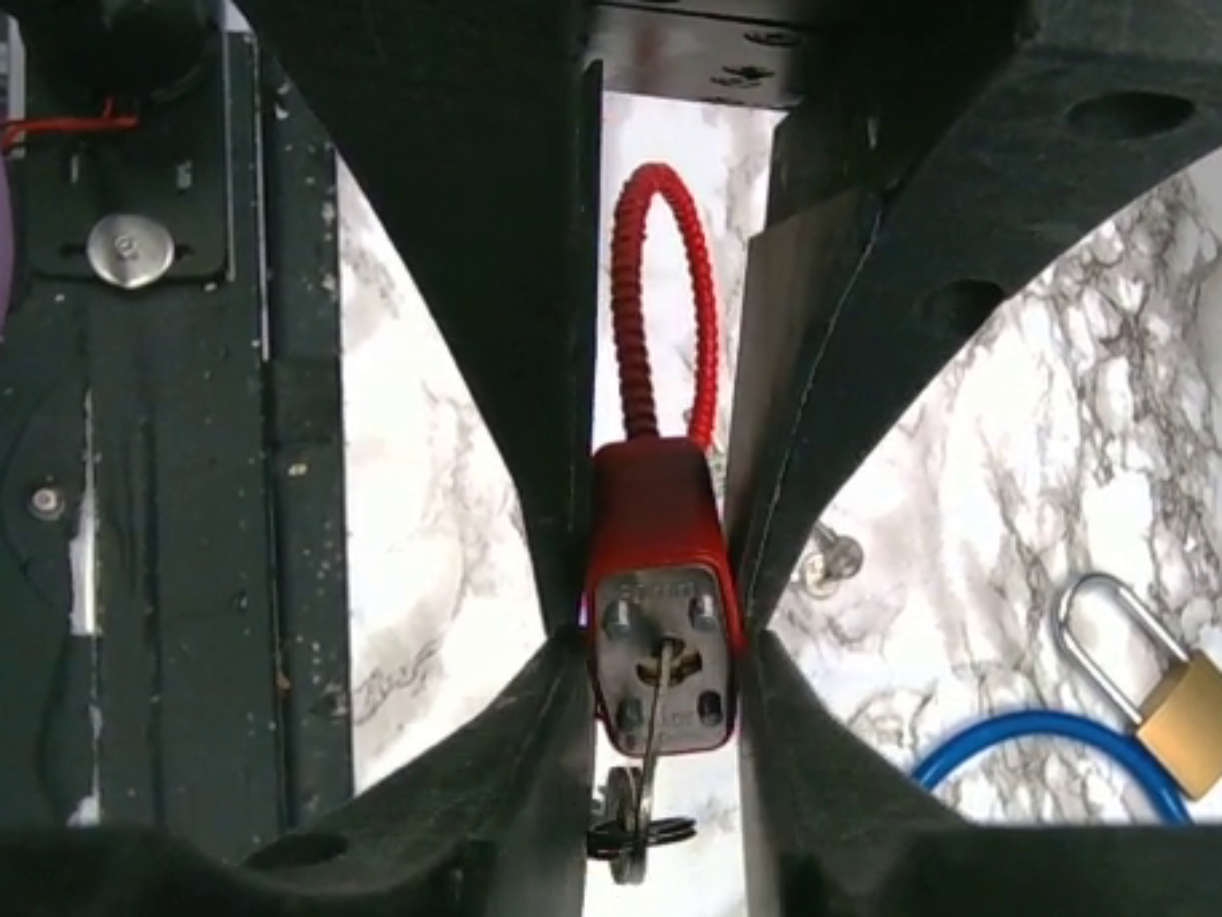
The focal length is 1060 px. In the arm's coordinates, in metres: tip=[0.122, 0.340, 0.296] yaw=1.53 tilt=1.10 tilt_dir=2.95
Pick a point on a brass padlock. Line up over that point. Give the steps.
Brass padlock: at (1183, 719)
Where the gripper would land: (668, 654)
Offset right in the image ≈ 0.317 m
Offset up in the image ≈ -0.006 m
Image right, in the arm's axes = (cos(yaw), sin(yaw)) = (cos(1.53), sin(1.53)) = (0.041, 0.999)
Image up, in the arm's axes = (-sin(yaw), cos(yaw)) = (-0.999, 0.041)
Move = offset right × image right + offset up × image up = 0.317 × (0.041, 0.999) + (-0.006) × (-0.999, 0.041) = (0.019, 0.316) m
Target = tip + move = (0.122, 0.340) + (0.019, 0.316) = (0.141, 0.656) m
Distance to move = √(0.019² + 0.316²) = 0.317 m
Lined up to begin with (within 0.02 m)? 0.317 ≥ 0.02, so no
